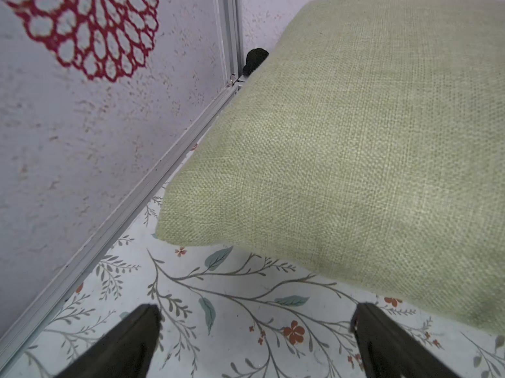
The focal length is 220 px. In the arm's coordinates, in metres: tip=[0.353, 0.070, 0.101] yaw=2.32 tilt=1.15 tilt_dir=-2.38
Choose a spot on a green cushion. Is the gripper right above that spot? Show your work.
Green cushion: at (386, 150)
Where the gripper would land: (265, 342)
Offset right in the picture ≈ 0.064 m
Offset up in the picture ≈ 0.062 m
Picture right, in the arm's axes = (cos(yaw), sin(yaw)) = (cos(2.32), sin(2.32)) = (-0.681, 0.732)
Picture up, in the arm's axes = (-sin(yaw), cos(yaw)) = (-0.732, -0.681)
Move = offset right × picture right + offset up × picture up = 0.064 × (-0.681, 0.732) + 0.062 × (-0.732, -0.681) = (-0.089, 0.005) m
Target = tip + move = (0.353, 0.070) + (-0.089, 0.005) = (0.264, 0.075) m
Distance to move = √((-0.089)² + 0.005²) = 0.089 m
Lined up (within 0.02 m)? 0.089 ≥ 0.02, so no
